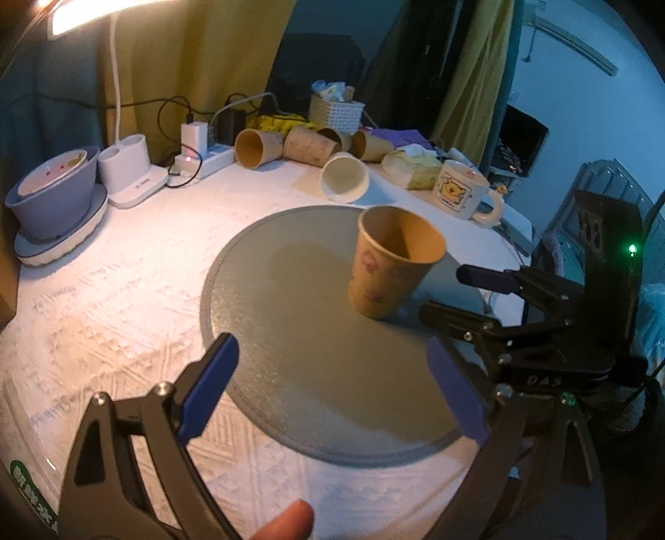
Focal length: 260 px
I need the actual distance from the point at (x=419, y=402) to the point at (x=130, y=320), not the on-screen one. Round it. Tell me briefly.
Somewhere around 25 centimeters.
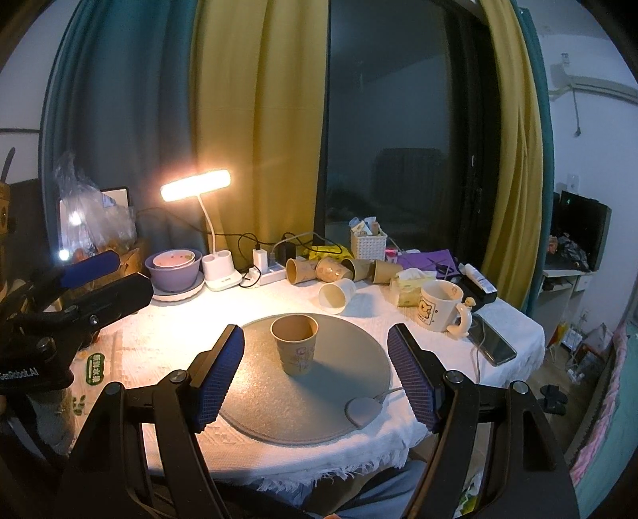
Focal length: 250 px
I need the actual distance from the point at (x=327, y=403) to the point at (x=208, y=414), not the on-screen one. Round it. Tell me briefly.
Somewhere around 29 centimeters.
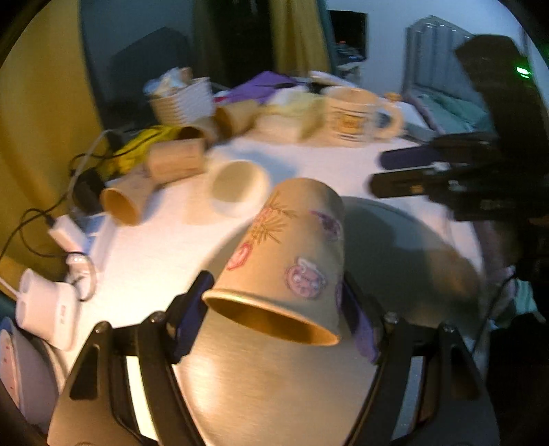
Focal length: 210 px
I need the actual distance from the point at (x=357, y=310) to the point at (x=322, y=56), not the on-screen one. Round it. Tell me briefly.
Somewhere around 117 centimeters.
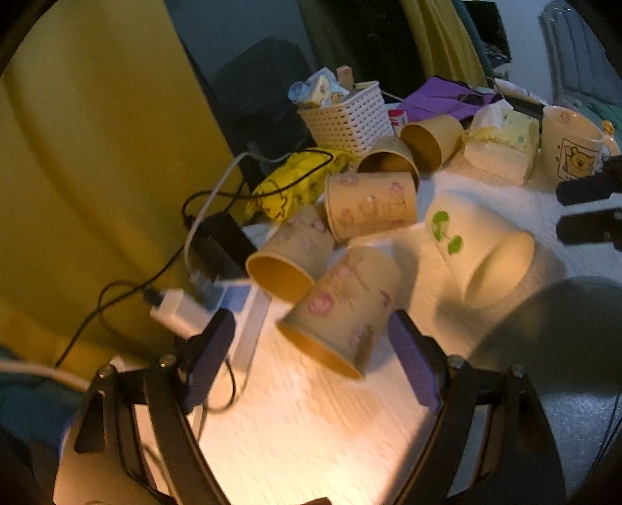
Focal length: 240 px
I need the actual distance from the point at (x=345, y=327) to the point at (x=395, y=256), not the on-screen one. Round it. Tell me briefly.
Somewhere around 11 centimeters.
